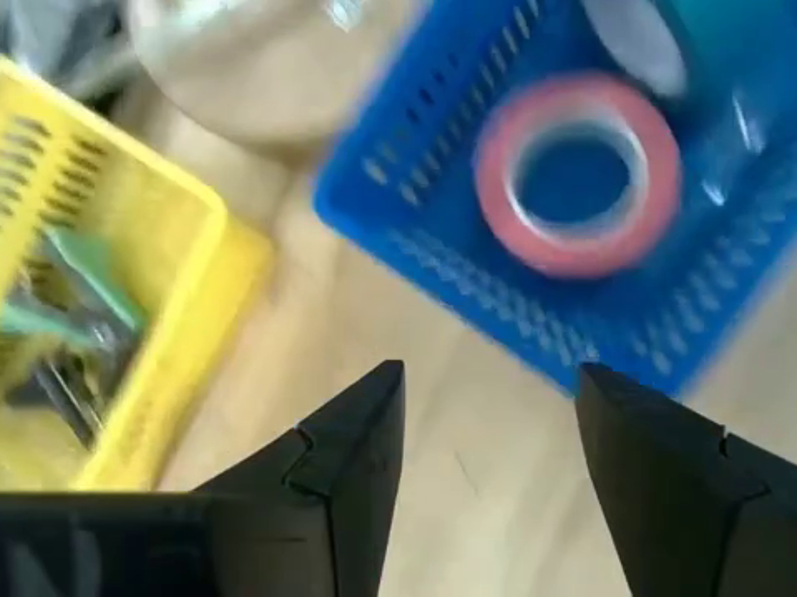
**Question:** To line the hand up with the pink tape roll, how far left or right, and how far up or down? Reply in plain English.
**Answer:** 1.3in right and 1.4in up to line up with the pink tape roll.

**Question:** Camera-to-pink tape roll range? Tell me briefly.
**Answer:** Close to 6.8in.

